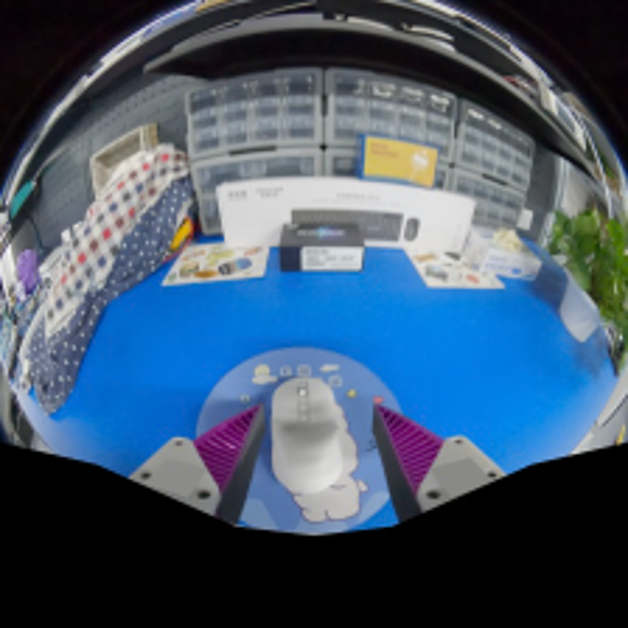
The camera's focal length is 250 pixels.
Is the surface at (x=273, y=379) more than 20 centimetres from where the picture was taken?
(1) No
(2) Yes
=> (2) Yes
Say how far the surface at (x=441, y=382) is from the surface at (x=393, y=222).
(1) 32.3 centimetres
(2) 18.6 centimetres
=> (1) 32.3 centimetres
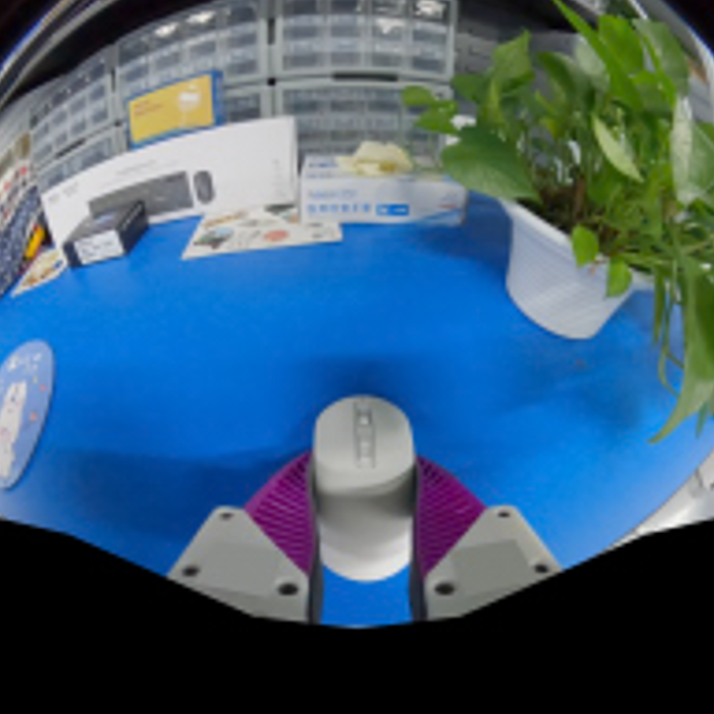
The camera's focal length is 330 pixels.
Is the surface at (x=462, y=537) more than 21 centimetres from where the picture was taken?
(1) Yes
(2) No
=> (2) No
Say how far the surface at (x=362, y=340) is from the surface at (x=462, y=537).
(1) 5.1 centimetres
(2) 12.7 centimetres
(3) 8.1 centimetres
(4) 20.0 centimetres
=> (4) 20.0 centimetres
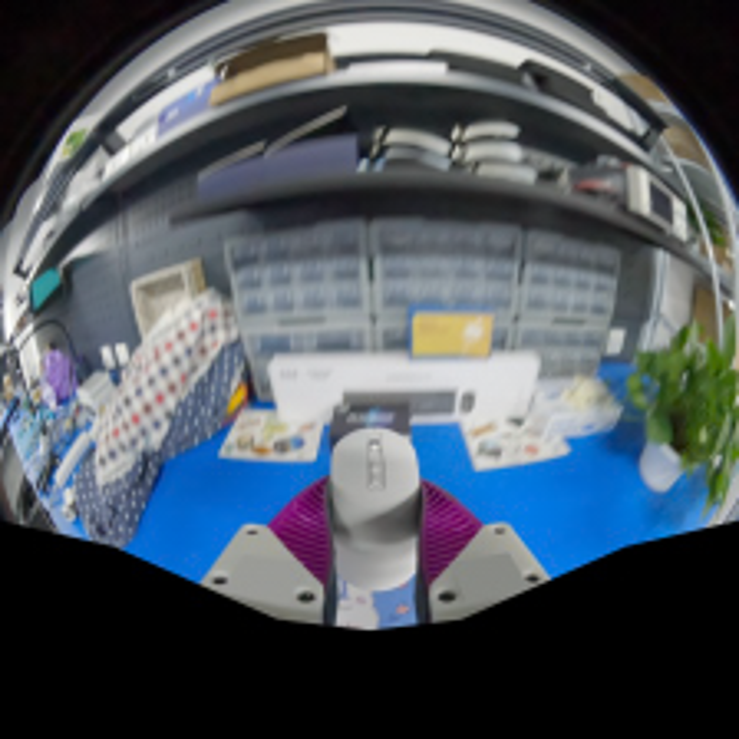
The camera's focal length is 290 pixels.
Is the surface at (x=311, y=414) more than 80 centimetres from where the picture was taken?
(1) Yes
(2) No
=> (2) No
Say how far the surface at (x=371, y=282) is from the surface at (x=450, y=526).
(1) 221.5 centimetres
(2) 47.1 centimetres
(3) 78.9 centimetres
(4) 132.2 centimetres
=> (2) 47.1 centimetres
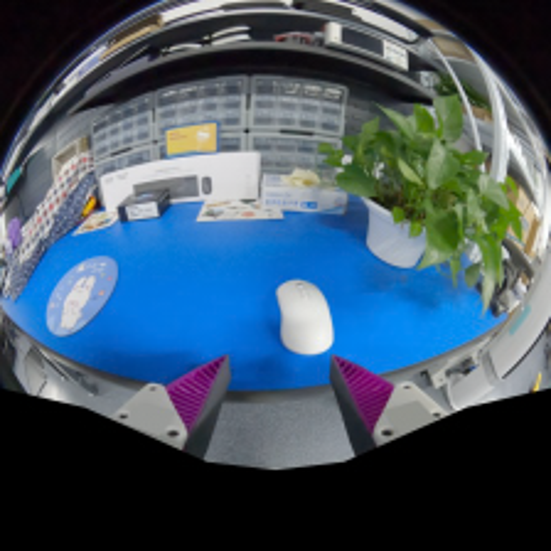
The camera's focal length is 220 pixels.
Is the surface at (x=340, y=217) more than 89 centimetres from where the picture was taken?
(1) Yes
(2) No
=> (2) No
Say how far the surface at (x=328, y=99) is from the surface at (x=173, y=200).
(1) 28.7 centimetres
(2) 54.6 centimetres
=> (2) 54.6 centimetres
